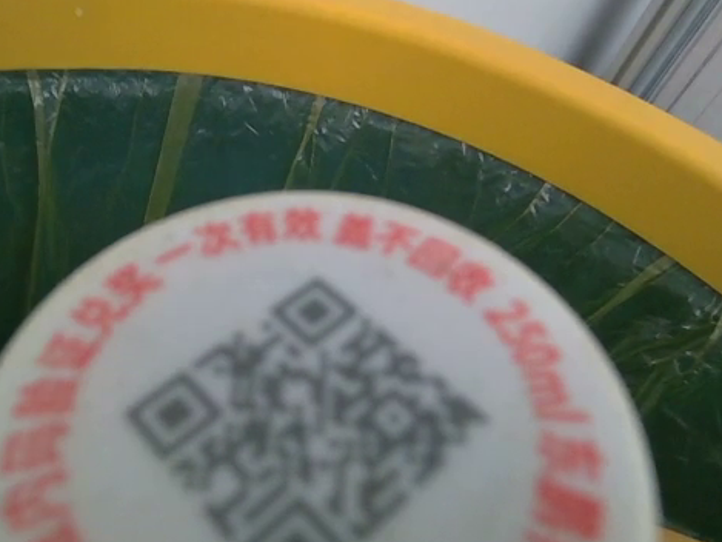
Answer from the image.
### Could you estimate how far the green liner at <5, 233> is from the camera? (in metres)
Estimated at 0.12 m.

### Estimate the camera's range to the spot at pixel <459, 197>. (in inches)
5 in.

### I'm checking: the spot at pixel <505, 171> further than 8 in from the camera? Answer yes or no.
no

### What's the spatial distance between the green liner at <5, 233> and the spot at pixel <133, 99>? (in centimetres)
Approximately 4 cm.

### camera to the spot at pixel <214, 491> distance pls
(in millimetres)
About 54 mm.

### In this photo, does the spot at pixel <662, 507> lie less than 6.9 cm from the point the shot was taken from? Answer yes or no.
no

